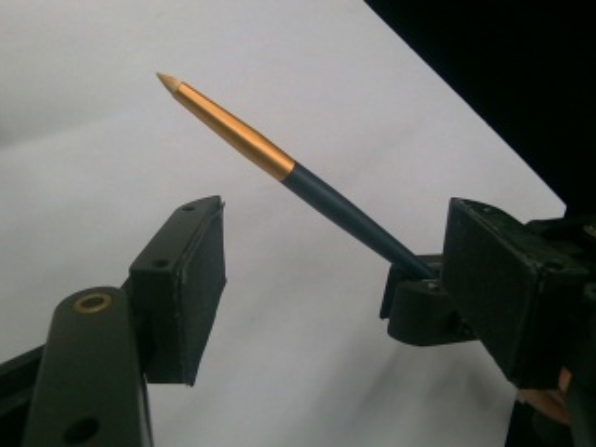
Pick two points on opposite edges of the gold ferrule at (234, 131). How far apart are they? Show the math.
Actual span: about 3.4 cm
Edge pixels: (177, 88), (288, 172)
Span in pixels = sqrt((288 - 177)^2 + (172 - 88)^2) = 139 px
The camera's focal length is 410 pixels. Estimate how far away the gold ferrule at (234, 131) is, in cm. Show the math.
Distance from the camera = focal length * actual span / span in pixels = 410 * 3.4 / 139 = 10.0 cm
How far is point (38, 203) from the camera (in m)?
0.171
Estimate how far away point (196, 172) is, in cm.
22.2
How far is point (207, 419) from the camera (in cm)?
16.2
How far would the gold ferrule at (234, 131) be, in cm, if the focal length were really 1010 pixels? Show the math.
Distance from the camera = focal length * actual span / span in pixels = 1010 * 3.4 / 139 = 24.7 cm
